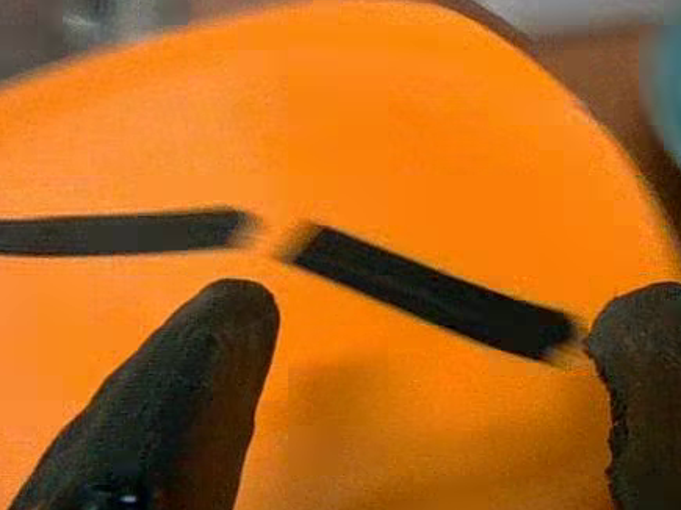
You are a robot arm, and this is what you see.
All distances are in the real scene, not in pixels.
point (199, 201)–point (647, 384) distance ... 140mm
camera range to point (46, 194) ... 196mm
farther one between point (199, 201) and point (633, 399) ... point (199, 201)
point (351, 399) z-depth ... 132mm
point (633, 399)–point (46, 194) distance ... 174mm
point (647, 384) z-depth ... 81mm
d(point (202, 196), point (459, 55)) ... 105mm
